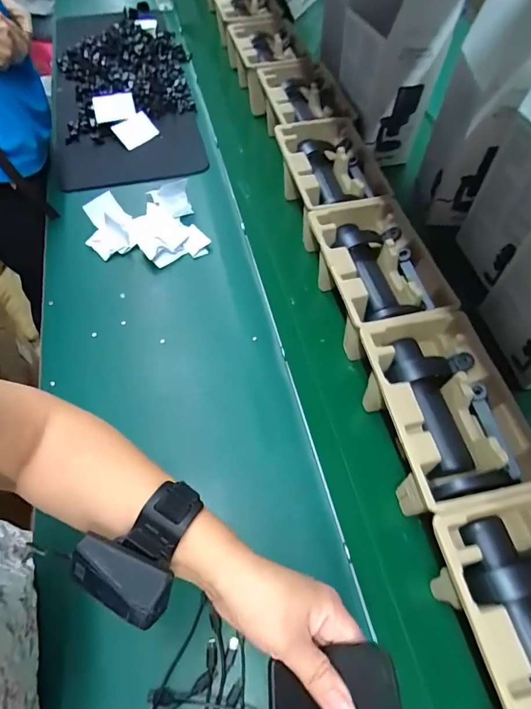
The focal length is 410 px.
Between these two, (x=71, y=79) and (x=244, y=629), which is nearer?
(x=244, y=629)

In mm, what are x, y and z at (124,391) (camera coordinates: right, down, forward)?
(-217, 58, 631)

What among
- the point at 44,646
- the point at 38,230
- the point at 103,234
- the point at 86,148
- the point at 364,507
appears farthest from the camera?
the point at 86,148

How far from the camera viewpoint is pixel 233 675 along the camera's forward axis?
41.1cm

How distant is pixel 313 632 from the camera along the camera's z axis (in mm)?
268

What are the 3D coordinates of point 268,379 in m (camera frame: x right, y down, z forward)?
(0.004, 0.038, 0.624)

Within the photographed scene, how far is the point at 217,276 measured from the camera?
2.327 ft

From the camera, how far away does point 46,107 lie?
2.696ft

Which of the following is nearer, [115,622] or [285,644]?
[285,644]

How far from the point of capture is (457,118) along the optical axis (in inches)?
27.04

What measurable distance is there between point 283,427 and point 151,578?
37.9cm

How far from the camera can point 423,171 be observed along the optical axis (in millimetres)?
823

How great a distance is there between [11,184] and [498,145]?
31.51 inches

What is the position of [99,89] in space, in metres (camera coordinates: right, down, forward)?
(-0.378, -0.604, 0.934)

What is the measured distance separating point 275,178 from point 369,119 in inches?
8.11

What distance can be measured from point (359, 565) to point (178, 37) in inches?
55.82

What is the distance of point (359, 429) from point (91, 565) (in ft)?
1.353

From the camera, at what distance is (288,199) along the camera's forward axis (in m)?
0.802

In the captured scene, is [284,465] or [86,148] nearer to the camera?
[284,465]

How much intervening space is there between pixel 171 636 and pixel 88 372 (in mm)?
371

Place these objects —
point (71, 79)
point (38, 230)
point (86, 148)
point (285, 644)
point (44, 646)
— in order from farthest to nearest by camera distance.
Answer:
point (71, 79), point (86, 148), point (38, 230), point (44, 646), point (285, 644)

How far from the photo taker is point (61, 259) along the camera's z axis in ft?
2.335

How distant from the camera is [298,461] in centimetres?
61.3
